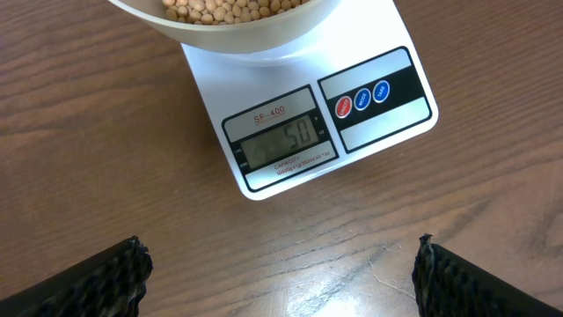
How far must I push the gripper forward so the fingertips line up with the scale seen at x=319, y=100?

12.5 centimetres.

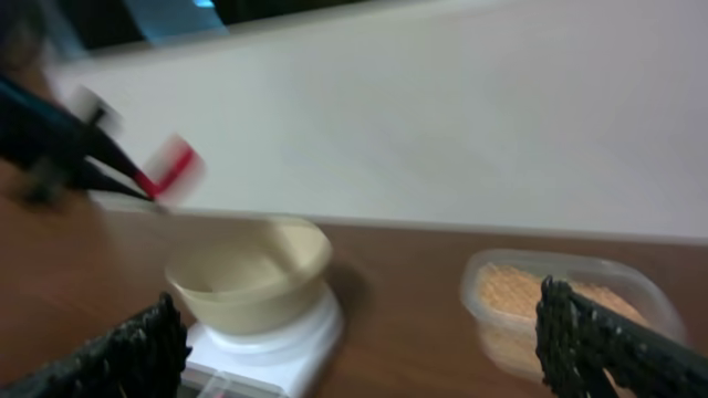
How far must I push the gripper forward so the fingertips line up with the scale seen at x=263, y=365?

17.2 centimetres.

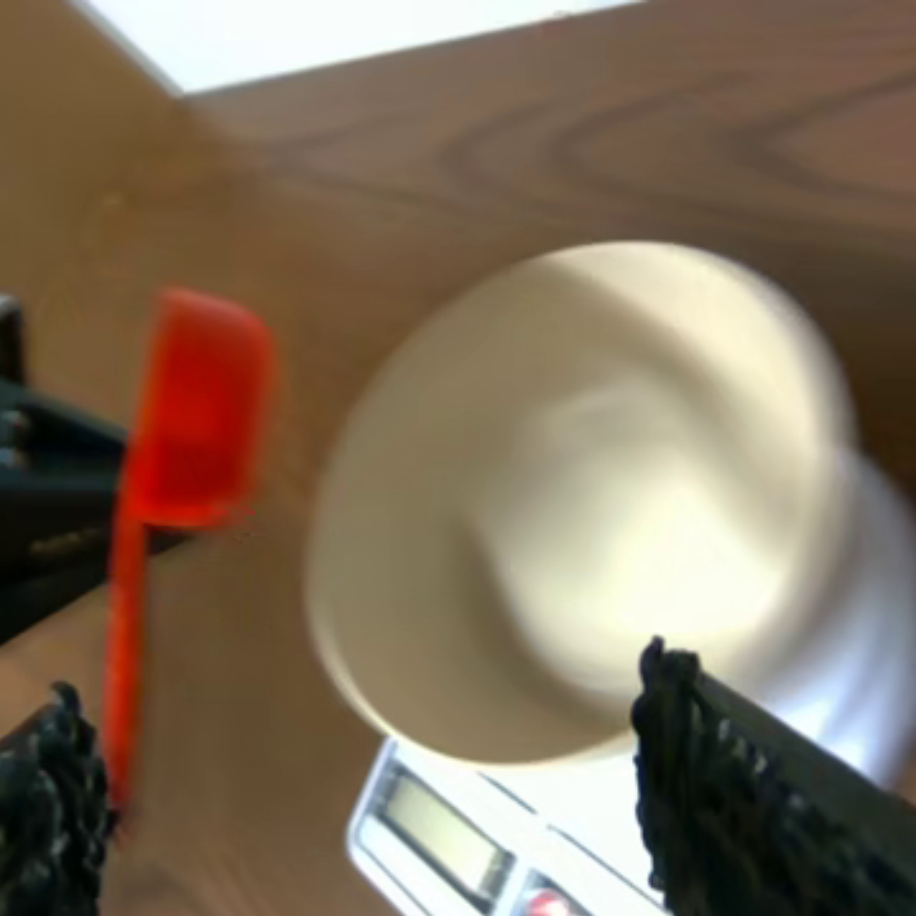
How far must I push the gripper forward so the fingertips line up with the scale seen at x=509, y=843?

13.2 centimetres.

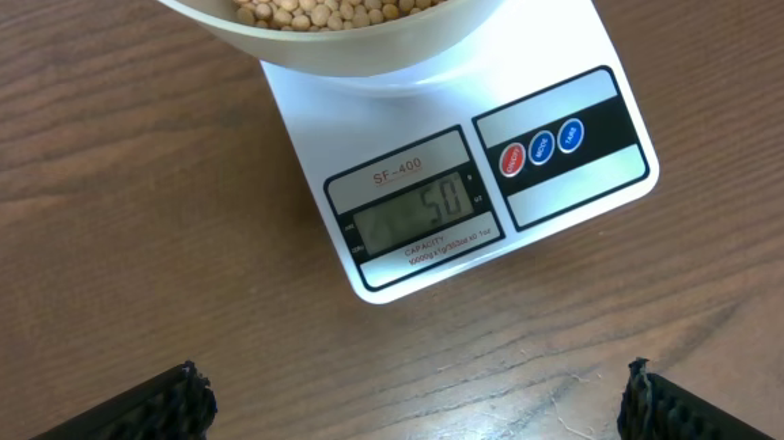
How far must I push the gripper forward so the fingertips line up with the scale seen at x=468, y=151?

12.5 centimetres.

